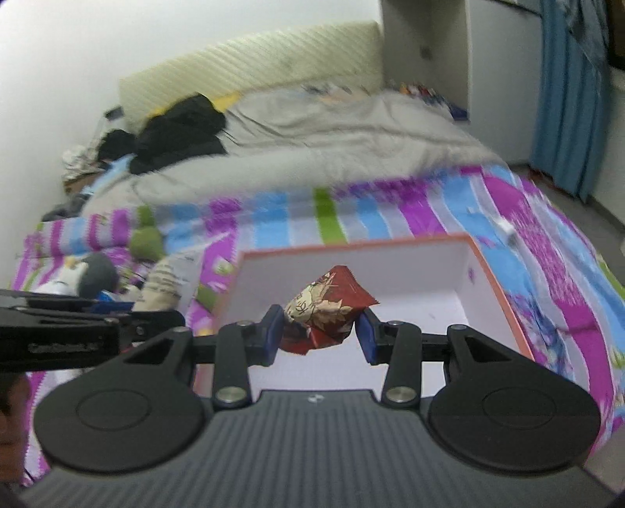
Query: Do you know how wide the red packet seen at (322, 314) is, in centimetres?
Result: 3.5 centimetres.
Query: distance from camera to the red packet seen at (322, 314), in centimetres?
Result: 14.5 centimetres.
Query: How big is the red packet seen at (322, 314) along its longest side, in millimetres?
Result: 55 millimetres.
